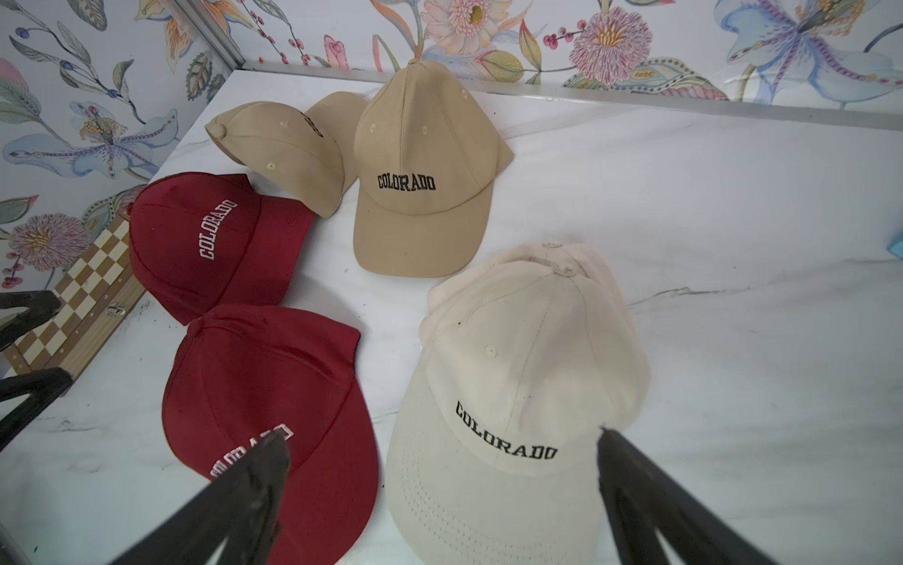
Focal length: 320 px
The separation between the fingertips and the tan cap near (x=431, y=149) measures 11.9 inches.
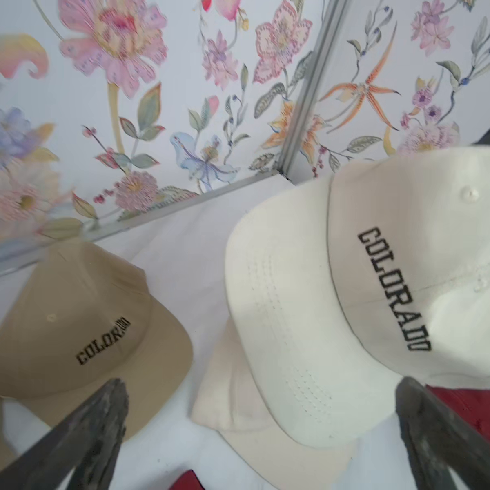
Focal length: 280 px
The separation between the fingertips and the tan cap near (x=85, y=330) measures 11.4 inches.
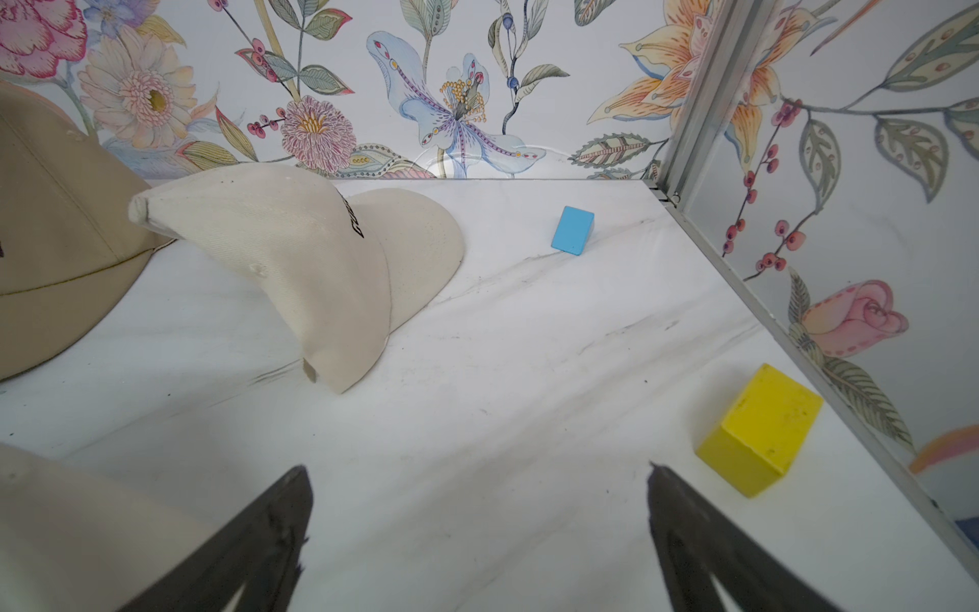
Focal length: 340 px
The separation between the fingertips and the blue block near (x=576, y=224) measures 10.6 inches.
